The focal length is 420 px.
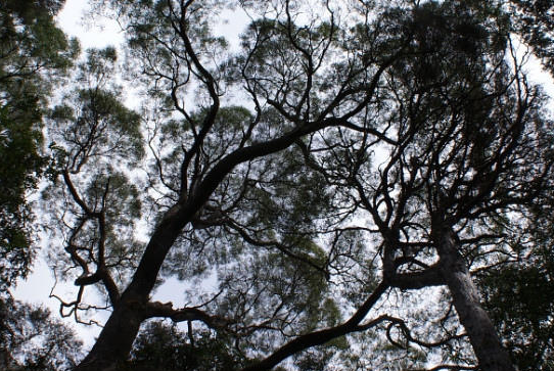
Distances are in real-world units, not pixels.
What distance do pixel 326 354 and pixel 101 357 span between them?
5730mm

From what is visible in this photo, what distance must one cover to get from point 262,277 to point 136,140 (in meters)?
5.06

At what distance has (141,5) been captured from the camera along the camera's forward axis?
9936 millimetres

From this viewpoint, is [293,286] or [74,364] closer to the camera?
[74,364]

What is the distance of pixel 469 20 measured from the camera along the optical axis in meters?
8.50

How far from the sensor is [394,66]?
897 centimetres

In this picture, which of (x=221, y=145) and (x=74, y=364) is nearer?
(x=74, y=364)

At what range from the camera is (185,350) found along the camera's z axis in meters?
7.81

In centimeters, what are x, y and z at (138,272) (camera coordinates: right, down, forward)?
(-224, 140, 707)

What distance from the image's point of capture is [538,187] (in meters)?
7.41

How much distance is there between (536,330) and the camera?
607 centimetres

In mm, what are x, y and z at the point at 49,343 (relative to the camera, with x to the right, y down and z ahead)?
(-4440, 3083, 8686)

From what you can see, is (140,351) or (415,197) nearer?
(140,351)

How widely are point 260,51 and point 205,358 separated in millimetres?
7121

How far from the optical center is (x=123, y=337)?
6288mm

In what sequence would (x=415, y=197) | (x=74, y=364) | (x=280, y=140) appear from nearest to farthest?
(x=280, y=140), (x=74, y=364), (x=415, y=197)

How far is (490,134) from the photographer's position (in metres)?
8.44

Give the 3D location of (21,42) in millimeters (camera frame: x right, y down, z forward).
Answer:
(-6085, -3454, 10176)

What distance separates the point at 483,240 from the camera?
9202 mm

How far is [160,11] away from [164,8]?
0.10m

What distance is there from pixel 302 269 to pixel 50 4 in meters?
8.90

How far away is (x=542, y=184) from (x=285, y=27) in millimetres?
6761

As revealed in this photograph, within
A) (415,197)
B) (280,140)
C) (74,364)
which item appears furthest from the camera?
(415,197)
